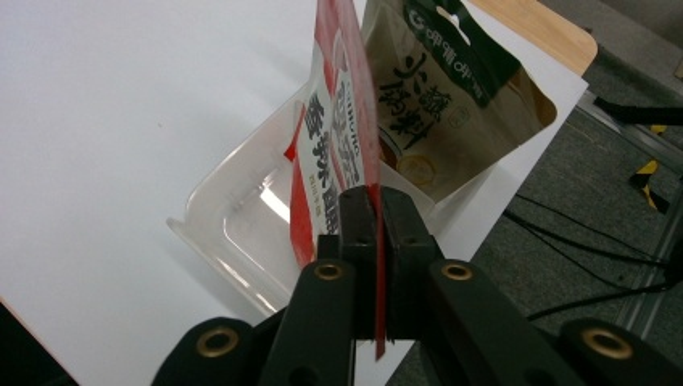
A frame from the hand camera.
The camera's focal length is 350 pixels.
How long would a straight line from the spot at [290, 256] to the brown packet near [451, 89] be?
Approx. 16.8 centimeters
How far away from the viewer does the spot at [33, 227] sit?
Approx. 26.6 centimeters
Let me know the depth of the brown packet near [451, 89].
Approx. 20.1 centimeters
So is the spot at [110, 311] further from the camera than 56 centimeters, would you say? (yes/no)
No
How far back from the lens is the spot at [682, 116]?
Approx. 98.4 centimeters
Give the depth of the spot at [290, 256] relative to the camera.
Approx. 27.5 centimeters
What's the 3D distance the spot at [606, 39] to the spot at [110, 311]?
Approx. 161.0 centimeters
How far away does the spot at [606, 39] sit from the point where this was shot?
Approx. 123.2 centimeters
